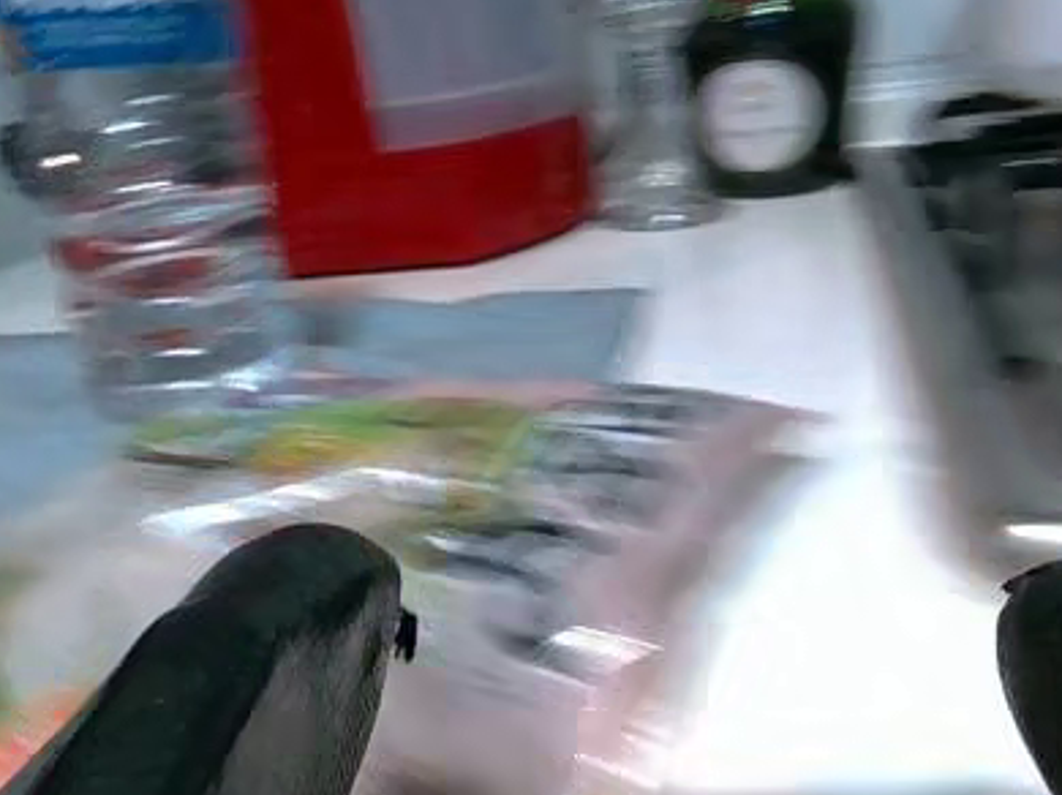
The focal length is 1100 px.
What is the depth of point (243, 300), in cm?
28.3
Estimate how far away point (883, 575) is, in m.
0.19
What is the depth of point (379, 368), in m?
0.32
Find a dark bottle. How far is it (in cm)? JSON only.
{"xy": [774, 36], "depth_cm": 50.0}
